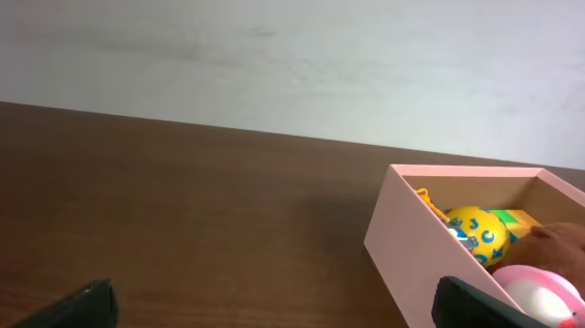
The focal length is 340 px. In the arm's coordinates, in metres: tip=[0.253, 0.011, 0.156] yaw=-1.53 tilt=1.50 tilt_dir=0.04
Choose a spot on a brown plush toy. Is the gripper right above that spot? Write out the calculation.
Brown plush toy: at (560, 248)
Going straight down, the gripper lands: below the picture
Offset right in the picture ≈ 0.259 m
Offset up in the picture ≈ 0.155 m
Picture right, in the arm's axes = (cos(yaw), sin(yaw)) = (cos(-1.53), sin(-1.53)) = (0.041, -0.999)
Picture up, in the arm's axes = (-sin(yaw), cos(yaw)) = (0.999, 0.041)
Move = offset right × picture right + offset up × picture up = 0.259 × (0.041, -0.999) + 0.155 × (0.999, 0.041) = (0.165, -0.252) m
Target = tip + move = (0.253, 0.011) + (0.165, -0.252) = (0.418, -0.241) m
Length of the move = √(0.165² + (-0.252)²) = 0.301 m
Lined up (within 0.02 m)? 0.301 ≥ 0.02, so no
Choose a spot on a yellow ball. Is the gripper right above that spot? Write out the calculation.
Yellow ball: at (477, 221)
Going straight down, the gripper lands: below the picture
Offset right in the picture ≈ 0.214 m
Offset up in the picture ≈ 0.203 m
Picture right, in the arm's axes = (cos(yaw), sin(yaw)) = (cos(-1.53), sin(-1.53)) = (0.041, -0.999)
Picture up, in the arm's axes = (-sin(yaw), cos(yaw)) = (0.999, 0.041)
Move = offset right × picture right + offset up × picture up = 0.214 × (0.041, -0.999) + 0.203 × (0.999, 0.041) = (0.212, -0.205) m
Target = tip + move = (0.253, 0.011) + (0.212, -0.205) = (0.465, -0.194) m
Length of the move = √(0.212² + (-0.205)²) = 0.295 m
Lined up (within 0.02 m)? 0.295 ≥ 0.02, so no
